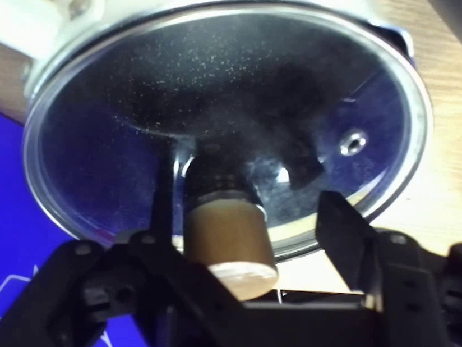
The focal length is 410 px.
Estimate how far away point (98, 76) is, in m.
0.13
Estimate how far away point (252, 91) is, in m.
0.14
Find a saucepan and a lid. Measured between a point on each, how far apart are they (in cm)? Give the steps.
Saucepan: pixel (271, 114), depth ≈ 15.1 cm
Lid: pixel (264, 82), depth ≈ 14.1 cm
Gap in the image plane ≈ 1.1 cm
Depth gap = 15.1 − 14.1 = 1.0 cm
Total distance = √(gap in the image plane² + depth gap²) = √(1.1² + 1.0²) = 1.5 cm
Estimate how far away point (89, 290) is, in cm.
10.7
